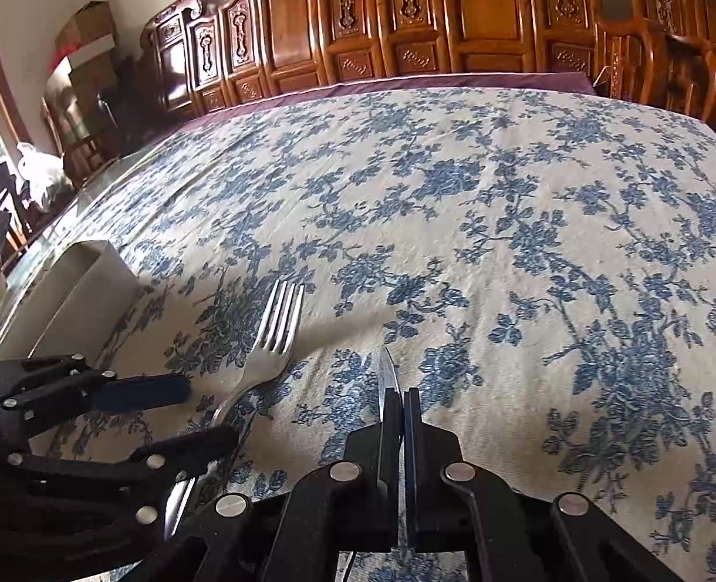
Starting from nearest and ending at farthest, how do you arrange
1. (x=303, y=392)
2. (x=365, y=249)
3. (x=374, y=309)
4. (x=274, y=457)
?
(x=274, y=457) < (x=303, y=392) < (x=374, y=309) < (x=365, y=249)

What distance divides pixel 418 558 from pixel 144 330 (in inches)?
9.54

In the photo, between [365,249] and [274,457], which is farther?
[365,249]

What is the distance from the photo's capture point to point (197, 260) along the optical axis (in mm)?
288

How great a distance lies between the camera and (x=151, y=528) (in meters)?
0.083

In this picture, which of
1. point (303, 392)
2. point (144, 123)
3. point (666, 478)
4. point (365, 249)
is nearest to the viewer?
point (666, 478)

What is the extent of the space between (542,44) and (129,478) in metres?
1.221

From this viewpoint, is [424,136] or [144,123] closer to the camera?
[424,136]

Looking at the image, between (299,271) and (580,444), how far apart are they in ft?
0.635

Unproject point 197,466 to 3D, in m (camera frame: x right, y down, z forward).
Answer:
(-0.070, 0.072, 0.130)

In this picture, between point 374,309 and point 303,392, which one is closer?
point 303,392

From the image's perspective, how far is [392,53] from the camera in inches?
39.55

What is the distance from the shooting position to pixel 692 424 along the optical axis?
0.102 metres

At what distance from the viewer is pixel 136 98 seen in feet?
4.910

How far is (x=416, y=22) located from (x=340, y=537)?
4.121 feet

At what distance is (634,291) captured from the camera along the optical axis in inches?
6.31

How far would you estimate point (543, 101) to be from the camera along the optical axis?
38.0cm

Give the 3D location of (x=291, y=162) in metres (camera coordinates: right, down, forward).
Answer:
(-0.075, -0.140, 0.377)

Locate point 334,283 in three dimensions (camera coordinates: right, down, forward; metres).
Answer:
(-0.015, -0.005, 0.223)

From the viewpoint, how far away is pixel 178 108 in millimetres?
1486

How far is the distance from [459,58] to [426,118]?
2.588 feet

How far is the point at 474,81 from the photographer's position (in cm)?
82.9

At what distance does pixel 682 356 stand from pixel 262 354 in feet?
0.747
